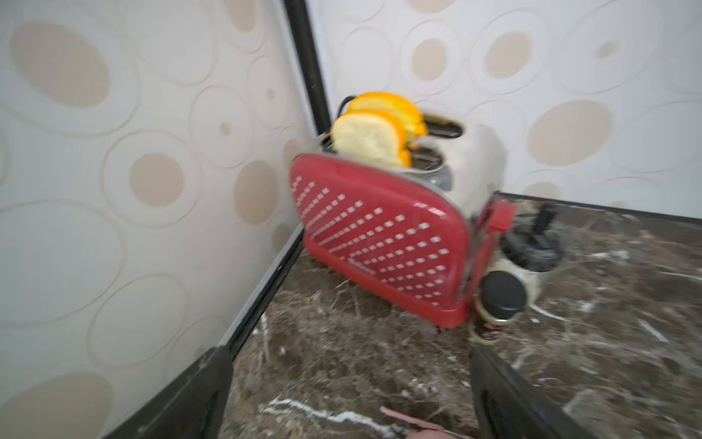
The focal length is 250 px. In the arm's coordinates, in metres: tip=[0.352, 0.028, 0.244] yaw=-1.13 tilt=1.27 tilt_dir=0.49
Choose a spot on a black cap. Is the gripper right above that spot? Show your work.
Black cap: pixel (503, 293)
Spot straight below the gripper: below the image
Offset right in the image ≈ 0.132 m
Offset up in the image ≈ 0.089 m
Image right, in the arm's axes = (cos(yaw), sin(yaw)) = (cos(-1.13), sin(-1.13)) = (0.427, -0.904)
Image up, in the arm's axes = (-sin(yaw), cos(yaw)) = (0.904, 0.427)
Move = offset right × image right + offset up × image up = 0.132 × (0.427, -0.904) + 0.089 × (0.904, 0.427) = (0.137, -0.081) m
Target = tip + move = (0.352, 0.028) + (0.137, -0.081) = (0.489, -0.053) m
Distance to move = √(0.137² + (-0.081)²) = 0.159 m
Lined up (within 0.02 m)? 0.159 ≥ 0.02, so no
